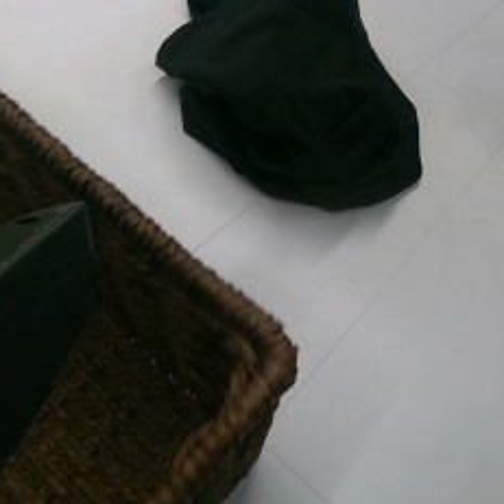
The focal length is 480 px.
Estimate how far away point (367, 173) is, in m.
0.27
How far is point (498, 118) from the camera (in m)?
0.38
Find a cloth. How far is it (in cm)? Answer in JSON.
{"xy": [300, 103], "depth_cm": 24.9}
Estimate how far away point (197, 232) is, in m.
0.27
